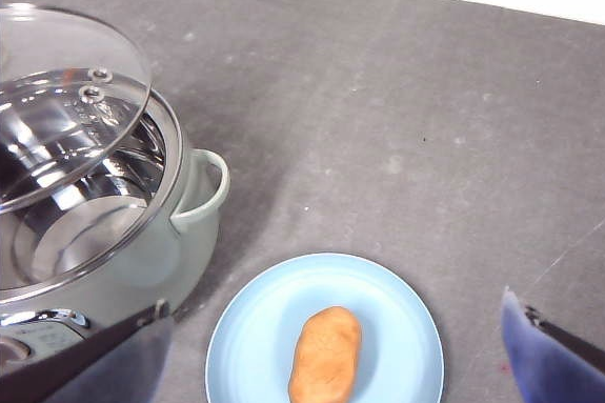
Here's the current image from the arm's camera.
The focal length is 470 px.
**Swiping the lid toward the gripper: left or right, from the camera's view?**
right

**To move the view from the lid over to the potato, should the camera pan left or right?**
right

